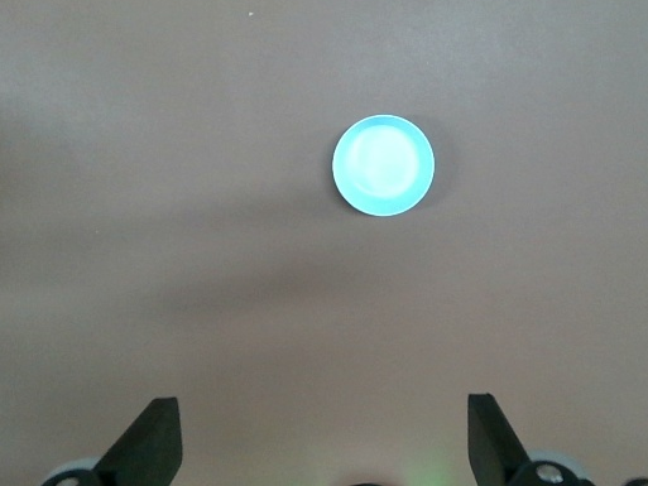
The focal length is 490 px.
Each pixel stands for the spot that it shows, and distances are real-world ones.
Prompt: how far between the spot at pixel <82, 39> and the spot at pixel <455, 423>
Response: About 71.4 cm apart.

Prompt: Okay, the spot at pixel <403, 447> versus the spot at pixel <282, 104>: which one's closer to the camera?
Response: the spot at pixel <282, 104>

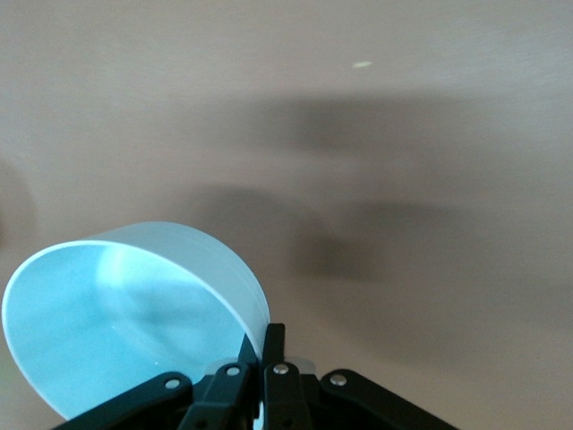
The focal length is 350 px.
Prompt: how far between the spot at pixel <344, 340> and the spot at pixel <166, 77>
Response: About 24.5 cm apart.

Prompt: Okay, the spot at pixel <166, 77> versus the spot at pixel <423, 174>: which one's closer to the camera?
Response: the spot at pixel <423, 174>

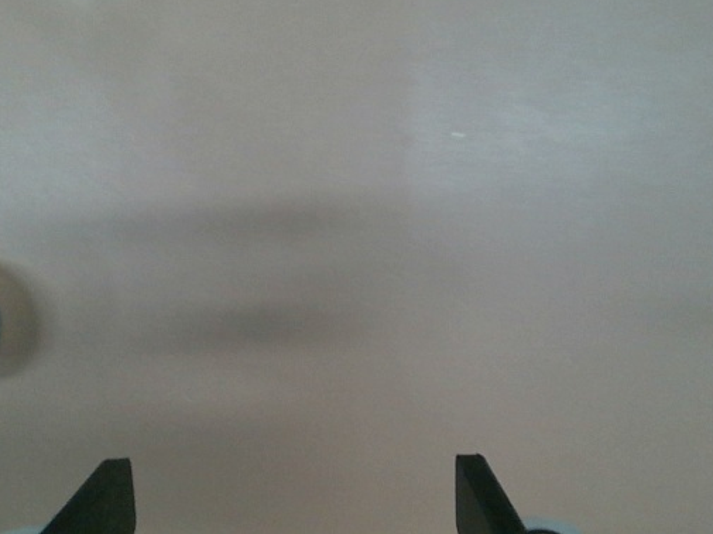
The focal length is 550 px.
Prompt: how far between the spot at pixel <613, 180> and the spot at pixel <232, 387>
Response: About 37.9 cm apart.

